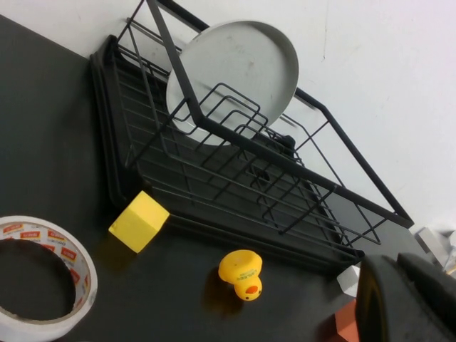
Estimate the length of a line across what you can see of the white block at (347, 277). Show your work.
True size ≈ 3.8 cm
Endpoints: (345, 293), (349, 267)
Size in pixels = √((349 - 345)² + (293 - 267)²) = 26 px
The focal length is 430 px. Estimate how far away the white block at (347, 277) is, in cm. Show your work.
Depth = focal length · true size / size in pixels = 430 · 3.8 / 26 = 62.8 cm
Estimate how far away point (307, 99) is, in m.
0.83
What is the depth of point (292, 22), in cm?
70.2
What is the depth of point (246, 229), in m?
0.52
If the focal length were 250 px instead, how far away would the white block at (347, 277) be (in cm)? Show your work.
Depth = focal length · true size / size in pixels = 250 · 3.8 / 26 = 36.5 cm
